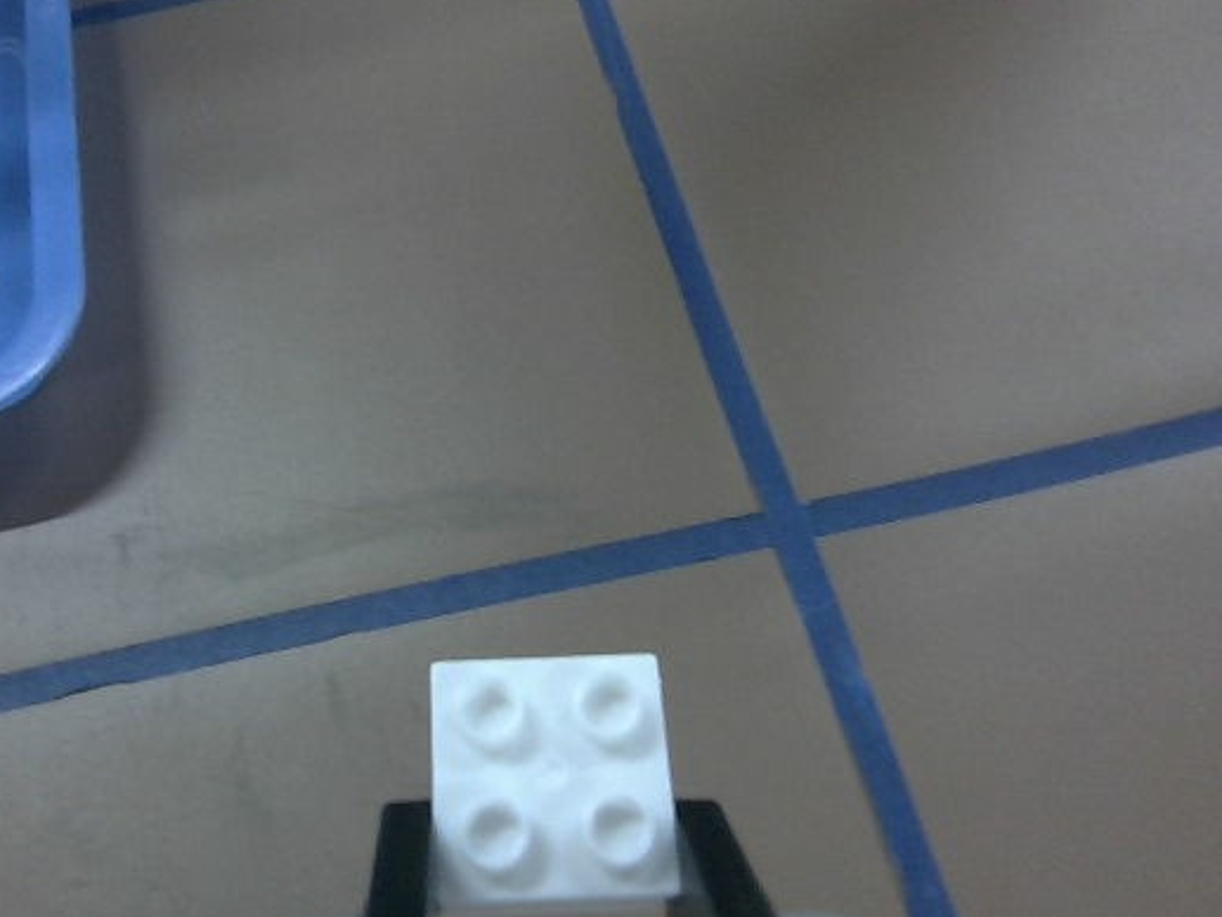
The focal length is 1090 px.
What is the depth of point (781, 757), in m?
0.247
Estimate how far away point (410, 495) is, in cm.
28.8
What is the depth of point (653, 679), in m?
0.148
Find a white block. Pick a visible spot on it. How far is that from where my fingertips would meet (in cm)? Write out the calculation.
Where the fingertips would meet: at (553, 877), depth ≈ 16.0 cm
White block: at (551, 764), depth ≈ 14.4 cm
Ahead = object depth - fingertip depth = 14.4 - 16.0 = -1.6 cm
Right of the fingertips ≈ -0.1 cm
Down from the fingertips ≈ -2.1 cm
Total distance = √(ahead² + right² + down²) = √((-1.6)² + (-0.1)² + (-2.1)²) = 2.6 cm
